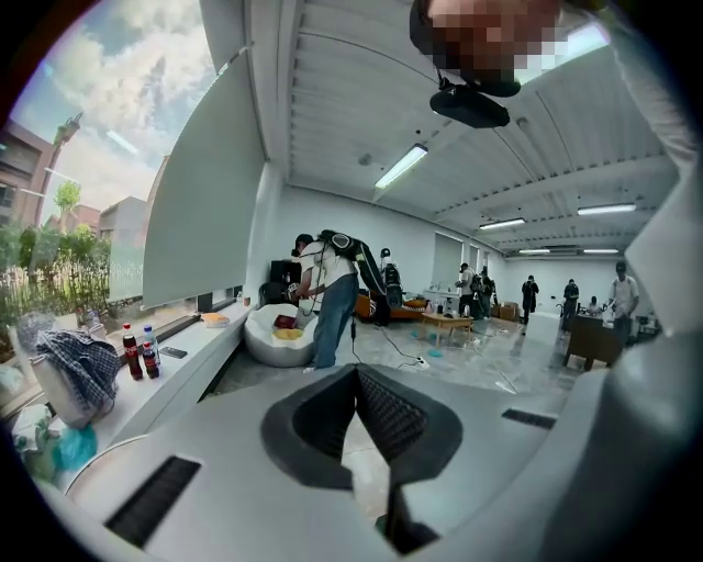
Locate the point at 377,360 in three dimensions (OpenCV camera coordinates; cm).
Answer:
(28.5, 83.6, 168.8)

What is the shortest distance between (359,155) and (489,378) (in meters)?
3.433

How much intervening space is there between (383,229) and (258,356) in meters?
3.492

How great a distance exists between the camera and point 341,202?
340.3cm

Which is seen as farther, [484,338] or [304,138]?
[484,338]

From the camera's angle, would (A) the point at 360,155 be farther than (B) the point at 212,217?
Yes

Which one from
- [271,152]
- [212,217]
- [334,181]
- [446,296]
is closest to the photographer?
[212,217]

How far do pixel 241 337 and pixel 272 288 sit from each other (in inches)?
41.21

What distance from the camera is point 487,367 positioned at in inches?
59.58

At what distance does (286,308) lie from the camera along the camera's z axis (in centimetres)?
198.6

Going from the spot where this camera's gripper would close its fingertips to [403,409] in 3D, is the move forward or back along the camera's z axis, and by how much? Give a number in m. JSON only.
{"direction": "back", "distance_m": 0.050}

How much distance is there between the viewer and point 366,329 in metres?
2.750

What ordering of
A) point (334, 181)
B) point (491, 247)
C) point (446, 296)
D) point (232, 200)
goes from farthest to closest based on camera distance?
point (491, 247) → point (446, 296) → point (334, 181) → point (232, 200)

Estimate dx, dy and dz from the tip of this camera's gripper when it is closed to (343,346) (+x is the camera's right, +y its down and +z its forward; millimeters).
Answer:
(-104, 736, 1890)

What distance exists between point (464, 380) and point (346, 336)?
157.8 cm

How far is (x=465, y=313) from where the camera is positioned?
91.30 inches

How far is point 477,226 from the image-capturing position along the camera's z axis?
161.57 inches

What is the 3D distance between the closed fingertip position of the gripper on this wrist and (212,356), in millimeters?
1282

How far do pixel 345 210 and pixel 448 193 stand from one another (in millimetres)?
2227

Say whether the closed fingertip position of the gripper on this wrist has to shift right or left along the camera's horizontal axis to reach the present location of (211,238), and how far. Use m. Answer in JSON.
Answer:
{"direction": "left", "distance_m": 1.145}

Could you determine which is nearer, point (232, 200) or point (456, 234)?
point (232, 200)

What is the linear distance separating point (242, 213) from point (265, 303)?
4.292ft

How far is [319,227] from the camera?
10.782 ft

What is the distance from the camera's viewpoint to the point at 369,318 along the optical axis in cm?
326.2

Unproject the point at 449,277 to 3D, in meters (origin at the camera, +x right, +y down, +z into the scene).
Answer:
(2.946, -0.187, 4.523)

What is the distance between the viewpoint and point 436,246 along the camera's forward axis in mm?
4324

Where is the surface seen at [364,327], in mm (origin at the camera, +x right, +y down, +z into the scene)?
(232, 780, 2852)
